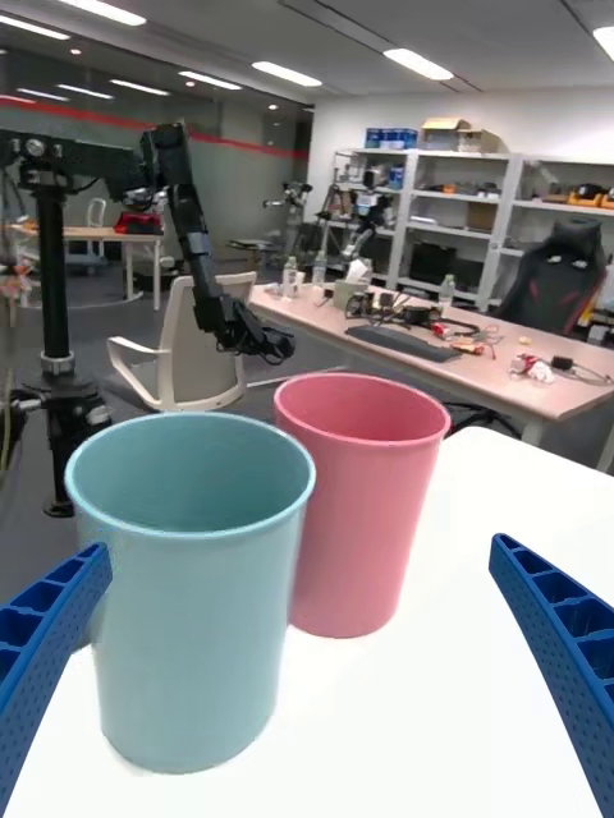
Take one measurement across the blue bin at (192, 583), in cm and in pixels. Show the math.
Actual size: about 26.8 cm
Edges: (180, 412), (231, 758)
Size in pixels = sqrt((231 - 180)^2 + (758 - 412)^2) = 350 px
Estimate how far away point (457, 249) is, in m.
7.111
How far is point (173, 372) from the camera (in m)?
1.929
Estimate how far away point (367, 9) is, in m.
4.759
